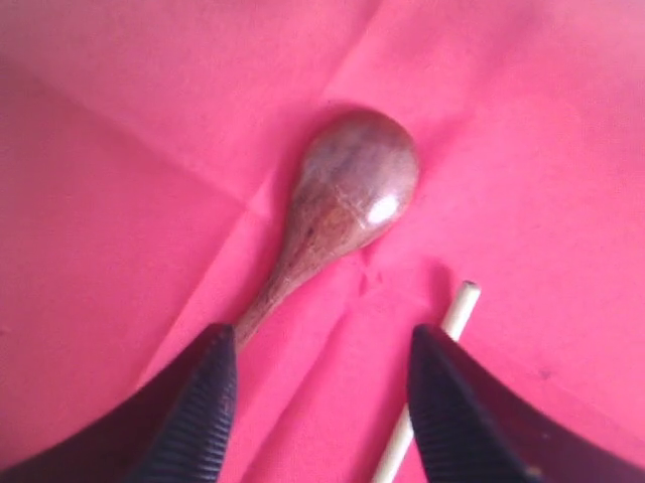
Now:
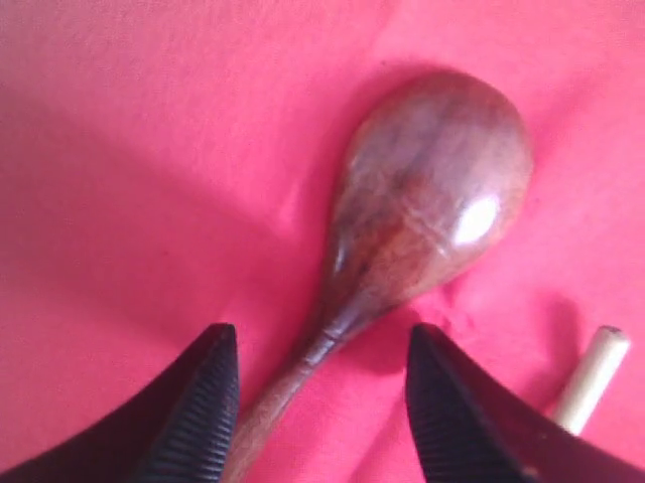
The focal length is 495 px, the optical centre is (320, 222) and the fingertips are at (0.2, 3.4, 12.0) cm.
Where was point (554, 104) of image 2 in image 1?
[434, 134]
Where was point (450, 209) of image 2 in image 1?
[366, 195]
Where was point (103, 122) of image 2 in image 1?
[137, 127]
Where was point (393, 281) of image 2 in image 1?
[329, 241]
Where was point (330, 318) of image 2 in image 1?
[286, 268]
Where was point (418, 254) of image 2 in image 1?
[345, 223]
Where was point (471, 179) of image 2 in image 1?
[379, 177]
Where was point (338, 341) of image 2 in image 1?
[292, 285]
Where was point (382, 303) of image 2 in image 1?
[321, 256]
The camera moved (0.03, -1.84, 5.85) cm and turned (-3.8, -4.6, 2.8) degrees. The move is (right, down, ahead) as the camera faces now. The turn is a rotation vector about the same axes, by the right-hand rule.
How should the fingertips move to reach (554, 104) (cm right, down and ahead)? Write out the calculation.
In image 1: (434, 134)
Lens distortion: small
Without the rotation = (434, 134) rotated by (3.8, 4.6, -2.8) degrees = (473, 91)
Shift in x = 473 − 554 = -81 px
Pixels from centre = 473 − 320 = 153 px
Depth = (focal length × move right − pixels from centre × move ahead) ÷ shift = (495 × 0.03 − 153 × 5.85) ÷ (-81) = (14.85 − 895.05) ÷ (-81) = -880.2 ÷ (-81) = 10.9 cm
Right of the camera = (x − centre x) × depth ÷ focal length = (554 − 320) × 10.9 ÷ 495 = 5.2 cm
Down from the camera = (y − centre y) × depth ÷ focal length = (104 − 222) × 10.9 ÷ 495 = -2.6 cm
Offset = (right, down, depth) − fingertips = (5.2, -2.6, 10.9) − (0.2, 3.4, 12.0) = (5.0, -6.0, -1.1) cm
Would the fingertips close on that exact spot? no
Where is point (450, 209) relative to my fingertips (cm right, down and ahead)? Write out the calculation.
In image 1: (366, 195)
Lens distortion: small
Without the rotation = (366, 195) rotated by (3.8, 4.6, -2.8) degrees = (405, 158)
Shift in y = 158 − 209 = -51 px
Pixels from centre = 158 − 222 = -64 px
Depth = (focal length × move down − pixels from centre × move ahead) ÷ shift = (495 × (-1.84) − (-64) × 5.85) ÷ (-51) = (-910.8 − (-374.4)) ÷ (-51) = -536.4 ÷ (-51) = 10.5 cm
Right of the camera = (x − centre x) × depth ÷ focal length = (450 − 320) × 10.5 ÷ 495 = 2.8 cm
Down from the camera = (y − centre y) × depth ÷ focal length = (209 − 222) × 10.5 ÷ 495 = -0.3 cm
Offset = (right, down, depth) − fingertips = (2.8, -0.3, 10.5) − (0.2, 3.4, 12.0) = (2.6, -3.7, -1.5) cm
Would the fingertips close on that exact spot? no
